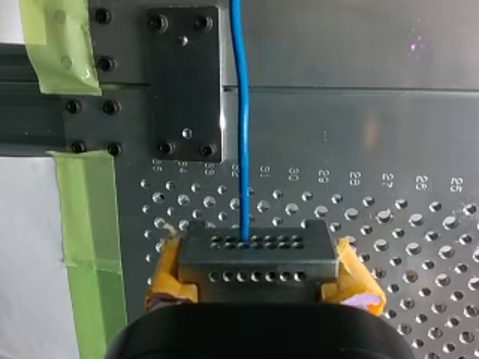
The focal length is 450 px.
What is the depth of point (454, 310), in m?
0.301
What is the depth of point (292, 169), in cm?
30.1
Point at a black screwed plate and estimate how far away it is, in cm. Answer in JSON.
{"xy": [184, 81], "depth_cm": 29.8}
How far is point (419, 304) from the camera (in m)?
0.305
